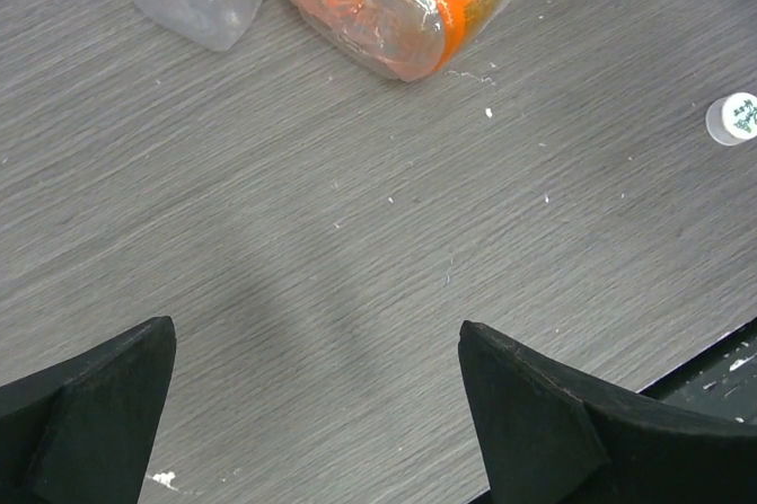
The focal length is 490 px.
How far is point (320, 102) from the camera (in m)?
0.280
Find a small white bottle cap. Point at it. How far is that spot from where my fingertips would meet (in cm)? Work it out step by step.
Where the fingertips would meet: pixel (313, 331), depth ≈ 14.9 cm
Small white bottle cap: pixel (737, 112), depth ≈ 29.3 cm
Ahead = object depth − fingertip depth = 29.3 − 14.9 = 14.4 cm
Right of the fingertips ≈ 25.4 cm
Down from the fingertips ≈ -11.5 cm
Total distance = √(ahead² + right² + down²) = √(14.4² + 25.4² + (-11.5)²) = 31.4 cm
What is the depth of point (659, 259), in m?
0.295
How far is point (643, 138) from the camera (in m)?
0.298
